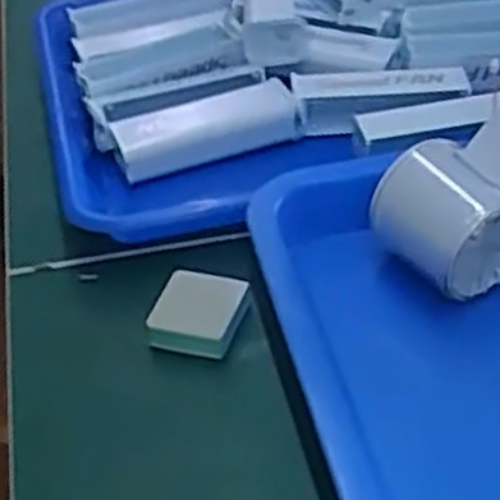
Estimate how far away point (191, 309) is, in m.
0.43
